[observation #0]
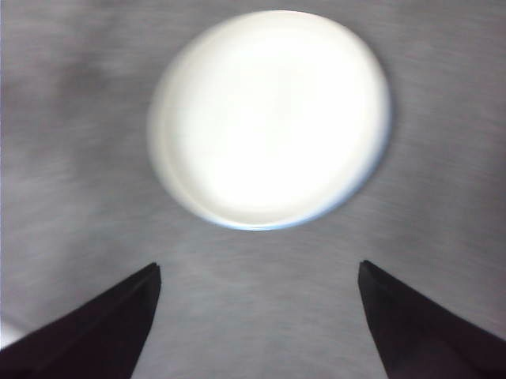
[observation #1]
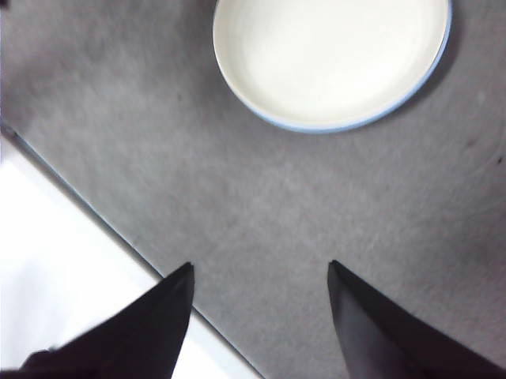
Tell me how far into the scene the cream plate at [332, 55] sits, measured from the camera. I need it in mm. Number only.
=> 329
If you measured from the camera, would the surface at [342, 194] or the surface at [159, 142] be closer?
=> surface at [342, 194]
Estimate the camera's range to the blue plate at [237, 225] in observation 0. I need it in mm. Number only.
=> 309
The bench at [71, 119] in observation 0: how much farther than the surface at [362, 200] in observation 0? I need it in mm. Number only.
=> 105
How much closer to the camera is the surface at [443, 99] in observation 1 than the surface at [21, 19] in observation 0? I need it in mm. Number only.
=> 189
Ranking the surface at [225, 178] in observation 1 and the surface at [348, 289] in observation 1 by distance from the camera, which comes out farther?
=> surface at [225, 178] in observation 1
